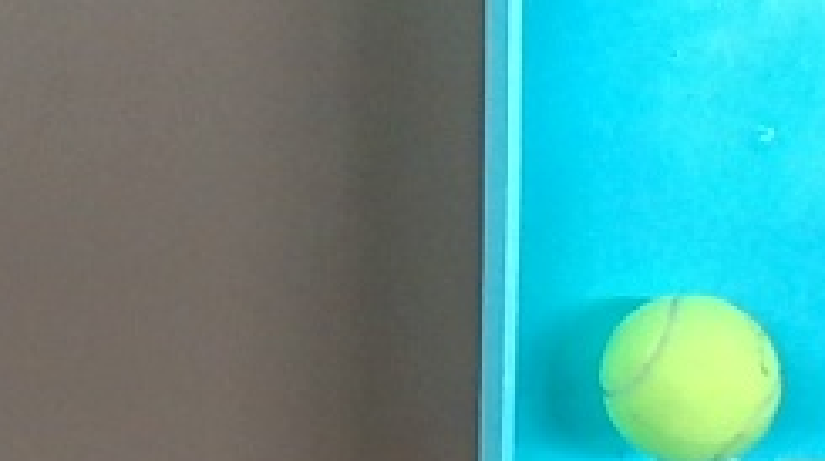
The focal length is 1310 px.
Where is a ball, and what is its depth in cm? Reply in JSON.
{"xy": [688, 365], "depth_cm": 48.4}
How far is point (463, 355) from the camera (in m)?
0.539
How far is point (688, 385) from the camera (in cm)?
48.3
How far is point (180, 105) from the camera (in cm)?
52.6
